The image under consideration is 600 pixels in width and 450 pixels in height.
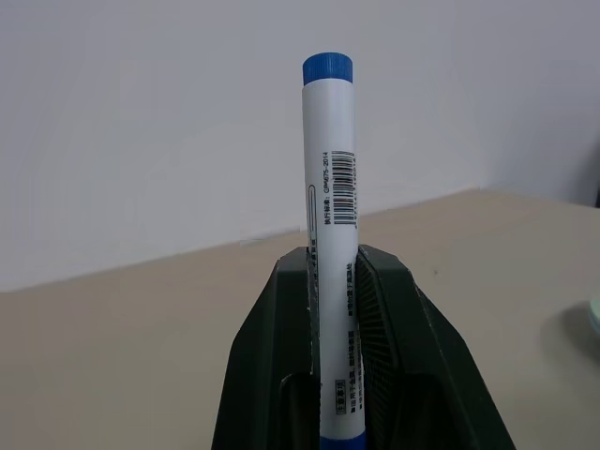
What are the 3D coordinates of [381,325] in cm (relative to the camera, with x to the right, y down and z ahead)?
(1.5, 1.8, 6.6)

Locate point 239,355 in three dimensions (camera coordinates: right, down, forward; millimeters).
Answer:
(-10, 22, 63)

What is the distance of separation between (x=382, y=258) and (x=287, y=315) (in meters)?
0.029

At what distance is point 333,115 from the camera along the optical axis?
9.0 cm

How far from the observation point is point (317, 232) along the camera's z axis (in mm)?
91

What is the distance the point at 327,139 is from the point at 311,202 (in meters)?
0.016

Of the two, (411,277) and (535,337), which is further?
(535,337)

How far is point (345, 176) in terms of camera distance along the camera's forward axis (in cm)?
9.0

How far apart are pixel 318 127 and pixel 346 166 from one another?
0.012 meters

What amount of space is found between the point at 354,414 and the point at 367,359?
0.070 ft

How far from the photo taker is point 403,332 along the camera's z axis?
2.46 inches

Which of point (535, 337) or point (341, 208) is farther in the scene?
point (535, 337)

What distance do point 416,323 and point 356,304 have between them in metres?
0.025

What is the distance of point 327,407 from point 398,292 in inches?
1.41

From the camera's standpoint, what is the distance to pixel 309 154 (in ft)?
0.306

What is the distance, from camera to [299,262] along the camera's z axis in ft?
0.272

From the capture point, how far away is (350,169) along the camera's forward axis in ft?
0.299

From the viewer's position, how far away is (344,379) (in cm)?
8.6

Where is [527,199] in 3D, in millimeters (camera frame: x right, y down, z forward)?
(519, -64, 834)

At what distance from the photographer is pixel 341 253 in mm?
89
